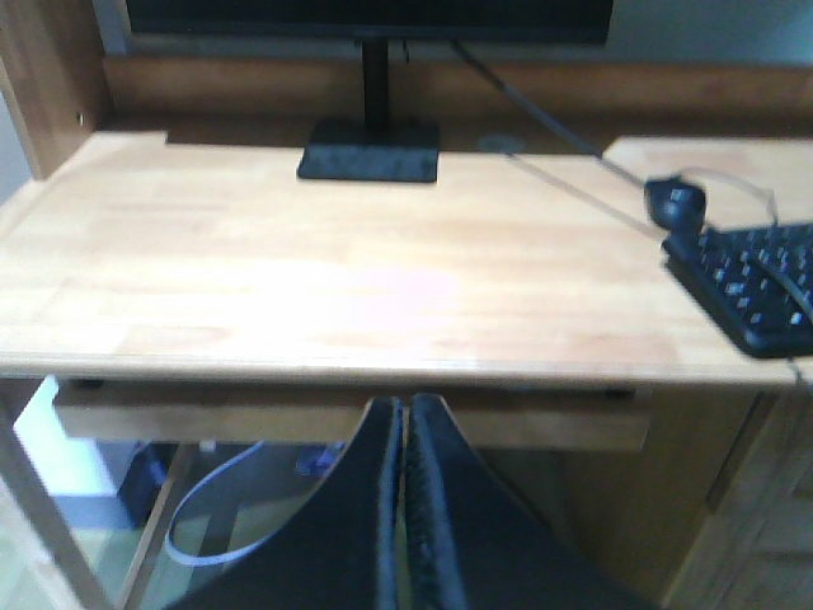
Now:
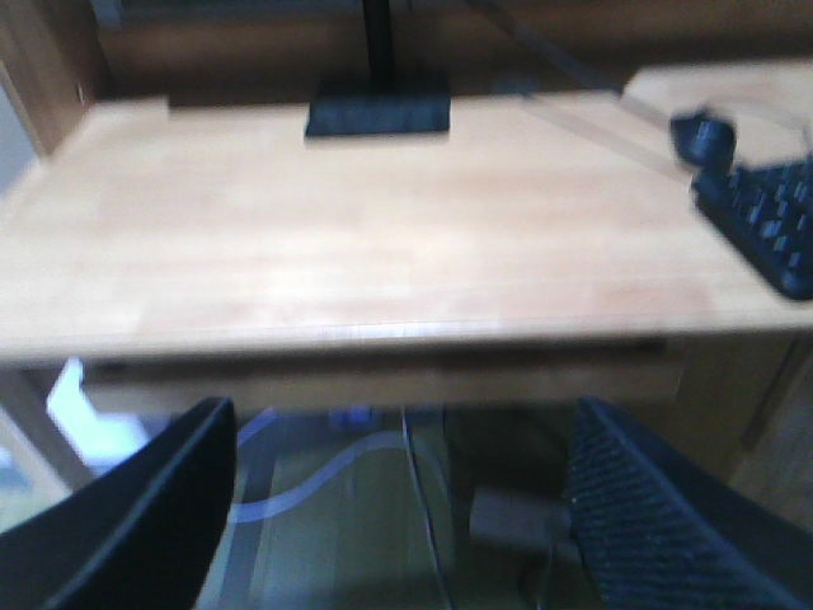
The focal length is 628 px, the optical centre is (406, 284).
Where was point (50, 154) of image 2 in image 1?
[45, 173]
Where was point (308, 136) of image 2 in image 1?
[300, 175]
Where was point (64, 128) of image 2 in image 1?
[61, 151]
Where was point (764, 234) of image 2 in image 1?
[729, 292]
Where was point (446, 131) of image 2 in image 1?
[434, 180]
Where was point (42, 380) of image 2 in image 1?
[13, 399]
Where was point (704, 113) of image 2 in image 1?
[677, 179]
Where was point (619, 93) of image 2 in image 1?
[598, 157]
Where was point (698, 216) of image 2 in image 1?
[667, 273]
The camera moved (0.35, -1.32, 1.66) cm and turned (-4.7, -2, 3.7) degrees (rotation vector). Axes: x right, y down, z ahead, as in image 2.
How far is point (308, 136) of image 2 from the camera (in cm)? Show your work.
In image 1: (300, 175)
Lens distortion: small
Corrected for the turn = (300, 175) rotated by (4.7, 2, -3.7) degrees = (312, 128)
Disparity in y = 128 − 136 = -8 px, too small to triangulate
Depth by eye ≈ 73.4 cm
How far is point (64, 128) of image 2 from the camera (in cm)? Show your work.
In image 1: (61, 151)
Lens distortion: small
Corrected for the turn = (61, 151) rotated by (4.7, 2, -3.7) degrees = (73, 121)
Disparity in x = 73 − 64 = 9 px, too small to triangulate
Depth by eye ≈ 75.8 cm
